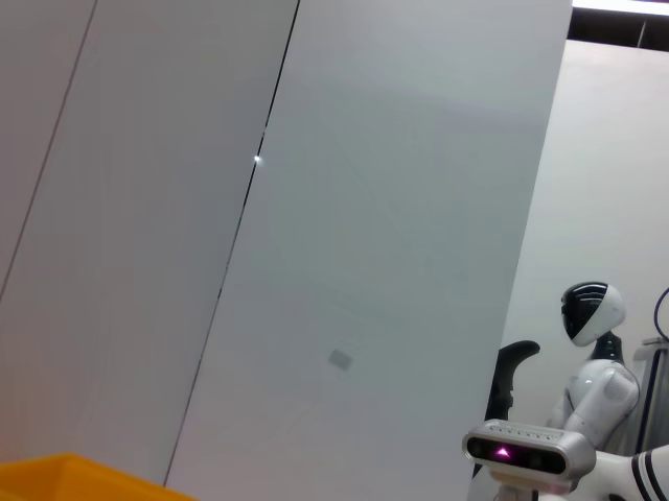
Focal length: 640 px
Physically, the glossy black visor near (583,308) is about 0.17 m in length.
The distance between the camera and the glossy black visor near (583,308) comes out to 2.06 m.
